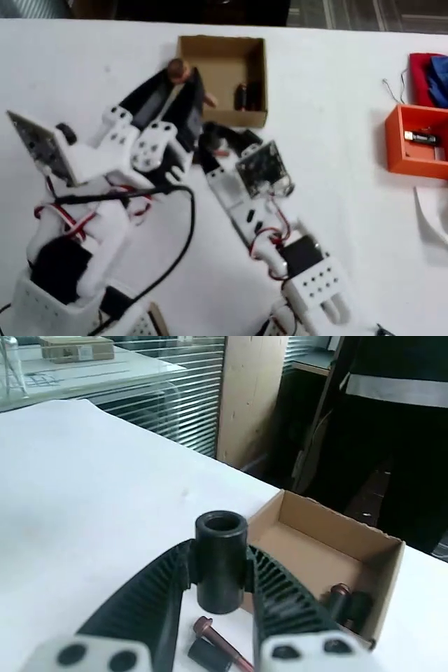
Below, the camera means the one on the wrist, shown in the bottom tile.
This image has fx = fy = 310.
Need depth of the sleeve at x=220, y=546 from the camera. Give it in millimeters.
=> Roughly 120 mm.
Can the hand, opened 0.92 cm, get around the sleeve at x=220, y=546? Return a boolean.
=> false
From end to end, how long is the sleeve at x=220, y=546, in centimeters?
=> It comes to about 4.4 cm.
